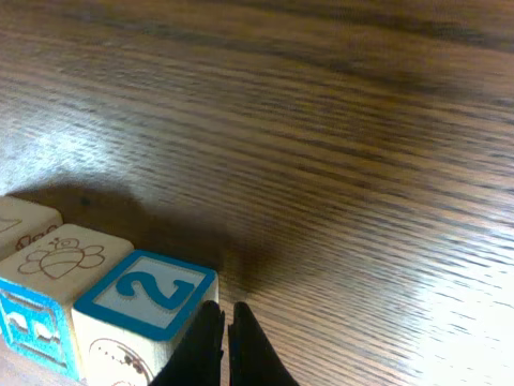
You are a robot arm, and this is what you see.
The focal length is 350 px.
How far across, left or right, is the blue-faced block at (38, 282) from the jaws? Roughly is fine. left by 5 centimetres
